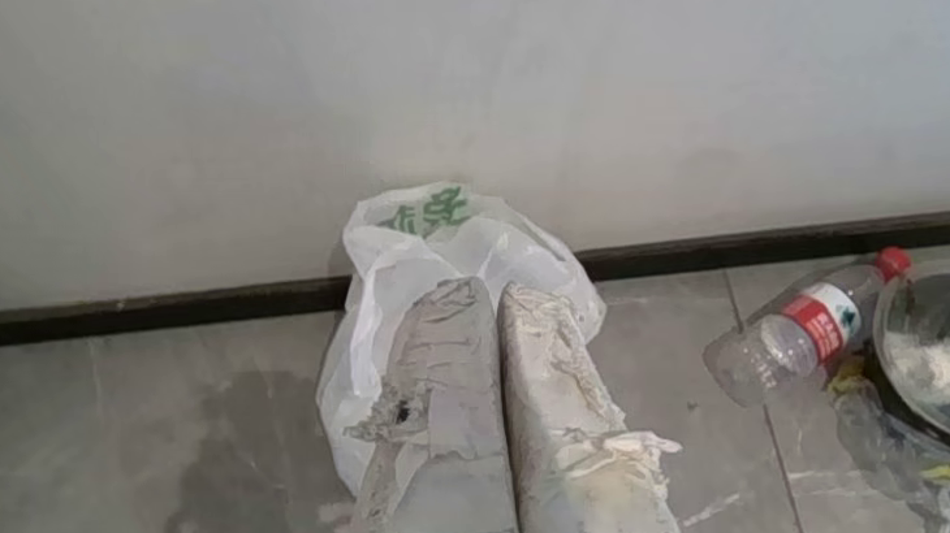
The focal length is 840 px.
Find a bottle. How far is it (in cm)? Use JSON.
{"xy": [765, 352], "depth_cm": 79.4}
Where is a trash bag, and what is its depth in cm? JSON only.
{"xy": [396, 246], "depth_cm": 58.3}
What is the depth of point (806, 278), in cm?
83.4
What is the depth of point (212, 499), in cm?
74.4
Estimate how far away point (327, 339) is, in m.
0.816
